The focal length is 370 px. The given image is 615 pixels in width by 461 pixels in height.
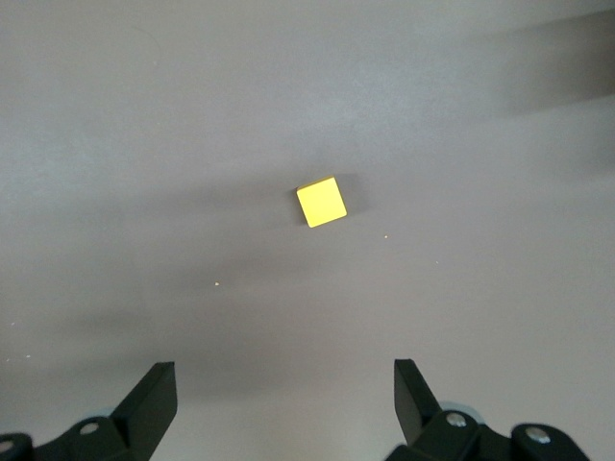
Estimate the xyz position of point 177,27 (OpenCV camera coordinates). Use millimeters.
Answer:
(-162, -250, 449)

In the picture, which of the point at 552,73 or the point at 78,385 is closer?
the point at 552,73

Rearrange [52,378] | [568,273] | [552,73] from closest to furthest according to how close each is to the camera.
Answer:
[552,73]
[568,273]
[52,378]

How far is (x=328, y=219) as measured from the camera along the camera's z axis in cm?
45.7

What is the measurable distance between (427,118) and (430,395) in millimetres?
417

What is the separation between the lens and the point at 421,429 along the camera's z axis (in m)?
0.114

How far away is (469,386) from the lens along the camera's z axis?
560 mm

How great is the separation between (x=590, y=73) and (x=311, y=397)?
577mm

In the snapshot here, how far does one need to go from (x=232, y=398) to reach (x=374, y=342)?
23.5 centimetres

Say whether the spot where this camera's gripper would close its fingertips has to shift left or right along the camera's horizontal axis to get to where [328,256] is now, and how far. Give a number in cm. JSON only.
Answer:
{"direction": "right", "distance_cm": 3.6}

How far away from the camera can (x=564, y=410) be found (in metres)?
0.568

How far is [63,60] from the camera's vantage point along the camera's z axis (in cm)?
46.0

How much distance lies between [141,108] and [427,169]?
377 mm

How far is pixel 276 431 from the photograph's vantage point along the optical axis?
0.582 meters

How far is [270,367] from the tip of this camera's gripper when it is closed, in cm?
42.0

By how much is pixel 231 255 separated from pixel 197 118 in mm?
187

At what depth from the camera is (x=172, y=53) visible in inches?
17.97

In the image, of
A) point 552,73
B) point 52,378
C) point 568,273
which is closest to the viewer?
point 552,73

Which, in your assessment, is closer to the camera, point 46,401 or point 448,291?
point 448,291

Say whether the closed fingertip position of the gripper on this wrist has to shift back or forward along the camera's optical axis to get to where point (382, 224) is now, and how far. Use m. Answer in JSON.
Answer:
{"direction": "forward", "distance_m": 0.341}

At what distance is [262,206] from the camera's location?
1.641ft

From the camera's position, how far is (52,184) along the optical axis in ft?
1.626

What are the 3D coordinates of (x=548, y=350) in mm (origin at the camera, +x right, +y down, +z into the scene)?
(352, 175, 544)

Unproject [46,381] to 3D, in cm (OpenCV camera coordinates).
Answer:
(-40.5, 23.0, 56.6)

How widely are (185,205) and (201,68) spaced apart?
17.5cm

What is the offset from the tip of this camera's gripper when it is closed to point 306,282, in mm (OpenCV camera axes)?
(5, 12, 361)
